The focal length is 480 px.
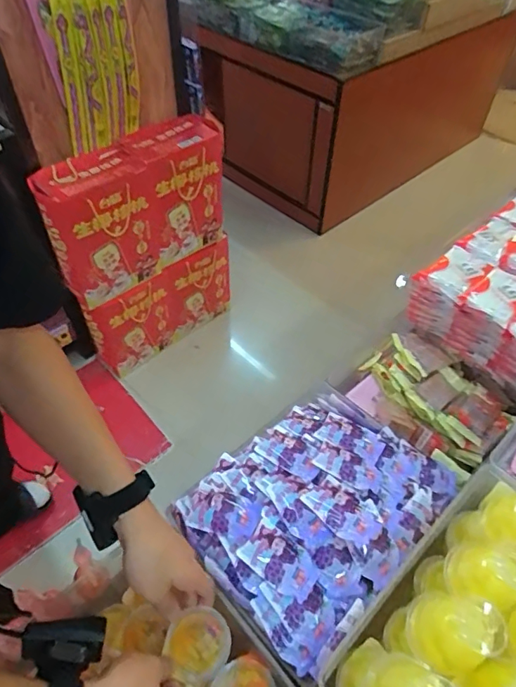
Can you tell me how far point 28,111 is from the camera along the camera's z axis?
1198 millimetres

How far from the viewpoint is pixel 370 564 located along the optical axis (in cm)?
52.3

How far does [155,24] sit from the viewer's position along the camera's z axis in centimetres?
128.4

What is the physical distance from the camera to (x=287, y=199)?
2.468 meters

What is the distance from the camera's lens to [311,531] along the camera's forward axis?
20.88 inches

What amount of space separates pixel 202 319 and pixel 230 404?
35.5 centimetres

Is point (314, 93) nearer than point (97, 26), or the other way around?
point (97, 26)

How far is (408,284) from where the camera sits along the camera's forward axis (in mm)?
776

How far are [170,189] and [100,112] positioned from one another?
0.885 feet

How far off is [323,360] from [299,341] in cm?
13.6

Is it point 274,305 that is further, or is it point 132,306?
point 274,305

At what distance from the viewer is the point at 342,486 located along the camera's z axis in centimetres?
56.4

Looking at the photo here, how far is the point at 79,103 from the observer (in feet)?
3.981

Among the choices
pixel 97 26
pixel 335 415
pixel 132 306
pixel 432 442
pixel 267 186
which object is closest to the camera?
pixel 335 415

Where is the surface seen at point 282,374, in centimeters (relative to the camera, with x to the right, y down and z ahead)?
(10.0, 12.6, 198.0)

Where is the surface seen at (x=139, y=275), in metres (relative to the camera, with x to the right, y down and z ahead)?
(-0.377, -0.216, 1.527)

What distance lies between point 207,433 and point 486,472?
4.297 feet

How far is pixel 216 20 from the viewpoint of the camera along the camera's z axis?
2.283 m

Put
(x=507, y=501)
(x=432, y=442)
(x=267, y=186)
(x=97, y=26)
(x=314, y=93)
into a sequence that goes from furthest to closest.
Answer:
(x=267, y=186), (x=314, y=93), (x=97, y=26), (x=432, y=442), (x=507, y=501)

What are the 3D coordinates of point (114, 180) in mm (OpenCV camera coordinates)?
(-380, -434, 1274)

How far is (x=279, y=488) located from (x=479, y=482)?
0.764 ft

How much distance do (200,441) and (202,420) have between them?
83 mm

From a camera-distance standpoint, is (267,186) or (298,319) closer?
(298,319)
